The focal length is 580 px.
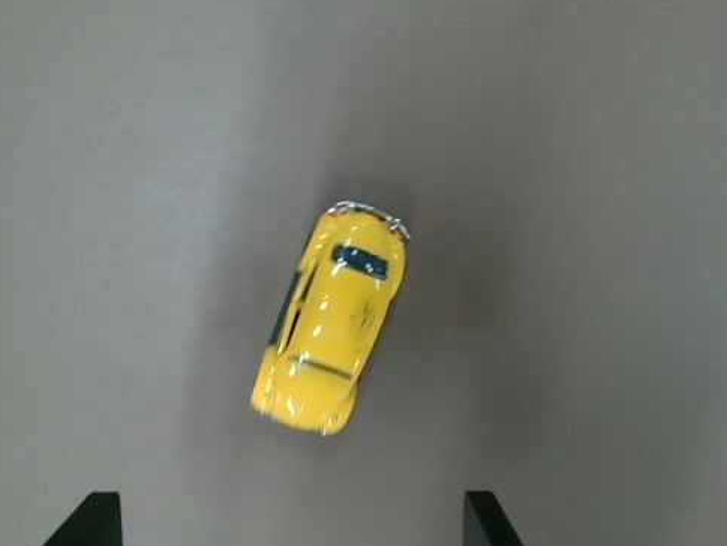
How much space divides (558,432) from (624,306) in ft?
0.237

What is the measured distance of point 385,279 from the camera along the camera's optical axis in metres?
0.251

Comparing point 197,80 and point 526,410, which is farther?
point 526,410

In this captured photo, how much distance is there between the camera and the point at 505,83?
0.276 metres

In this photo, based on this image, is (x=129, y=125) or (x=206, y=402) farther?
(x=206, y=402)

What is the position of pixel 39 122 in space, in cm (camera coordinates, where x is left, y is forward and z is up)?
(14.5, 25.2, 6.7)

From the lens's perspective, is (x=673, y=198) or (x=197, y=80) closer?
(x=197, y=80)

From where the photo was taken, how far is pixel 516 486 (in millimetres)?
304

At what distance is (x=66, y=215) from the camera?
25.8 cm

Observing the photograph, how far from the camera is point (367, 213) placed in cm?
26.3

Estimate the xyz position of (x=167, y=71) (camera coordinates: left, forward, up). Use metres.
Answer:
(0.088, 0.256, 0.090)

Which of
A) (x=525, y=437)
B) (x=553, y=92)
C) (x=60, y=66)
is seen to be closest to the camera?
(x=60, y=66)

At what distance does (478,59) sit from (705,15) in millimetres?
111

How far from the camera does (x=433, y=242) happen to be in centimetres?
28.2

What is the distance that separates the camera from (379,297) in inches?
9.86

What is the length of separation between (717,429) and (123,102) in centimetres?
34.0

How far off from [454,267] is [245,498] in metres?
0.156

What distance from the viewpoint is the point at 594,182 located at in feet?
0.945

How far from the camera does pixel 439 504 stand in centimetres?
30.0

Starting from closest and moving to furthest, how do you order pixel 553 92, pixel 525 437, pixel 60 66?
pixel 60 66 → pixel 553 92 → pixel 525 437

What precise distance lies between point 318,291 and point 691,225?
0.192m

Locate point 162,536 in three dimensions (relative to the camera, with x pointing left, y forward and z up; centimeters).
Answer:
(10.1, 28.3, -13.3)

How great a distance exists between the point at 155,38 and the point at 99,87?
0.109ft
